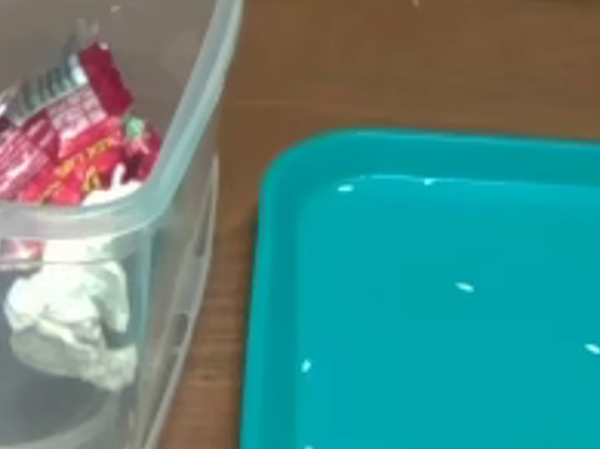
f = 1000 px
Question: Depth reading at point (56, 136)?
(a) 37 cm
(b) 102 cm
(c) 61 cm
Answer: a

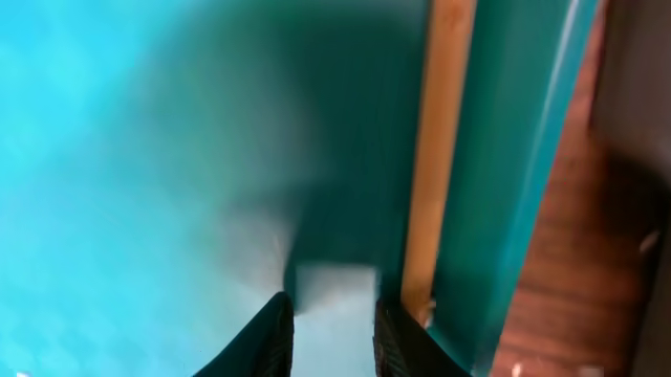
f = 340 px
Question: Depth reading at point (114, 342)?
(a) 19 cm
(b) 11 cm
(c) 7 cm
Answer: b

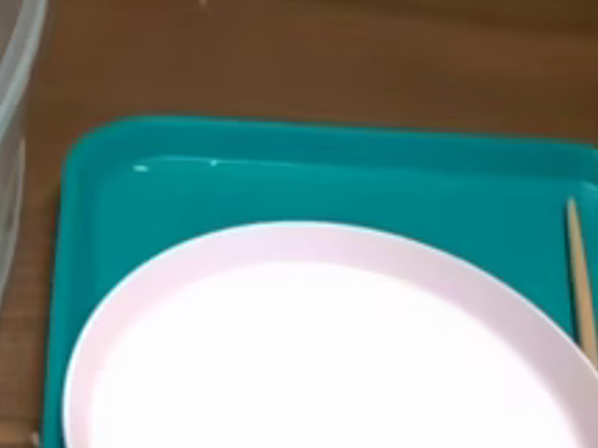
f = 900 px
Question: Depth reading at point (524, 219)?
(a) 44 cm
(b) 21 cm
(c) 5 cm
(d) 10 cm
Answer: a

